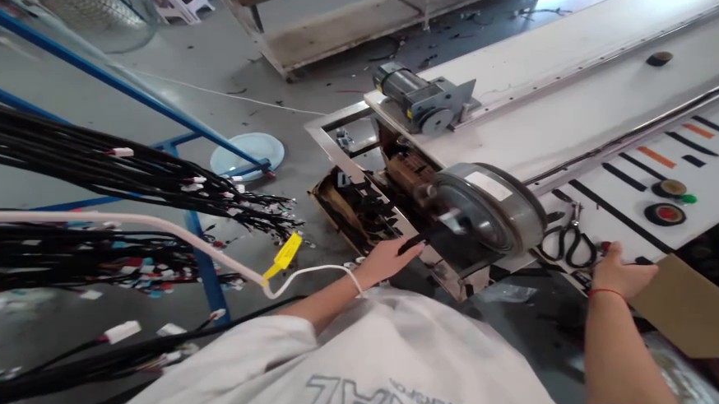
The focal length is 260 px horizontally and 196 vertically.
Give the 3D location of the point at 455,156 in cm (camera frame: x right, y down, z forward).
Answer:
(23.2, -14.4, 59.7)

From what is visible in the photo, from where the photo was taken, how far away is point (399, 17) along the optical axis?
1847 millimetres

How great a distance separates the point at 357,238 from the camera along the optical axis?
3.353 feet

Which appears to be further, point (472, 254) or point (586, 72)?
point (472, 254)

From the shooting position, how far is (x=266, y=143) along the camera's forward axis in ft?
6.056

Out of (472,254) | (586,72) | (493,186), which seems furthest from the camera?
(472,254)

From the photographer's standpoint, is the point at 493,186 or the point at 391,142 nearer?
the point at 493,186

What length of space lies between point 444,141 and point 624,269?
1.572ft

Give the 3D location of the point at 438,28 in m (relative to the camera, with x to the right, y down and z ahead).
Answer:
(0.630, -1.824, 1.916)

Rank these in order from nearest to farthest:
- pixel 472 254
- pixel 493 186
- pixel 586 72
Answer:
pixel 493 186 → pixel 586 72 → pixel 472 254

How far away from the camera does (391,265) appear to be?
0.435 meters

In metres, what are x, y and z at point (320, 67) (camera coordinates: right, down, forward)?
(-0.288, -1.356, 1.977)

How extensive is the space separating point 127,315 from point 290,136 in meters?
1.710

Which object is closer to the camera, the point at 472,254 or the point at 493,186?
the point at 493,186

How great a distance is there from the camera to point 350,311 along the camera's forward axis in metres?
0.436

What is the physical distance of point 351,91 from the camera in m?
1.910

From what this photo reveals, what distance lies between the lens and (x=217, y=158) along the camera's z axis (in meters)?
1.937

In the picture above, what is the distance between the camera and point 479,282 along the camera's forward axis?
490mm

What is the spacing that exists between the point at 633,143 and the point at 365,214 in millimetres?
895

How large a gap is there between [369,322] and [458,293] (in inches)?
9.35

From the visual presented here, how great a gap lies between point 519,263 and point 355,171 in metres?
0.448

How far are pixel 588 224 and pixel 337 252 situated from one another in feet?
3.726

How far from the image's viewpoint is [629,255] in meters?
0.448
